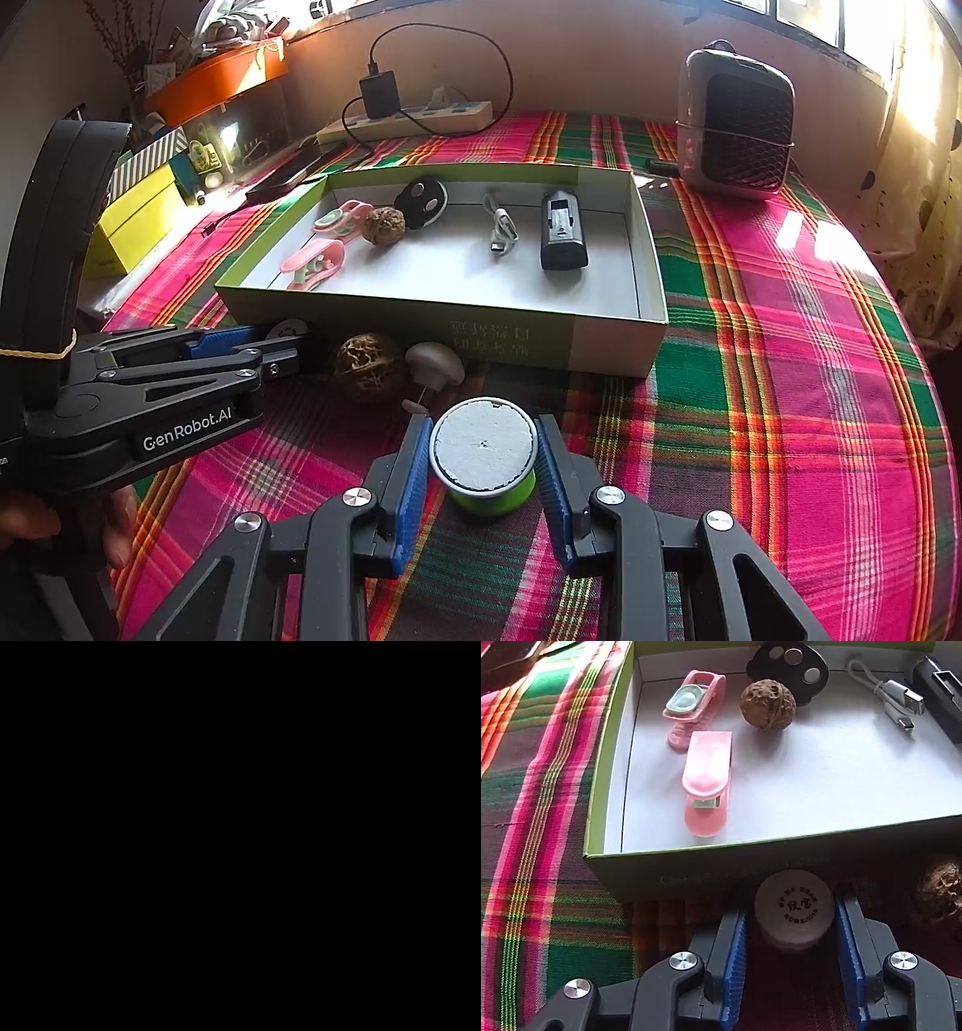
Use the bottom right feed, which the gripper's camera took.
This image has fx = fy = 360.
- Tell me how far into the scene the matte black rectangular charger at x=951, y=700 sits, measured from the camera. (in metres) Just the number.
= 0.163
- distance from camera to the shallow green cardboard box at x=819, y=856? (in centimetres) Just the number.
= 11.2
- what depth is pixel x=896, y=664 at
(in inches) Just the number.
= 7.8
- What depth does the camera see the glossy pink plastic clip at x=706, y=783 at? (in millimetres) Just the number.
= 128
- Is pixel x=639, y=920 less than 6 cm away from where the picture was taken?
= No.
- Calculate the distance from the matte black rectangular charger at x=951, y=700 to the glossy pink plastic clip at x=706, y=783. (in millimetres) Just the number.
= 154
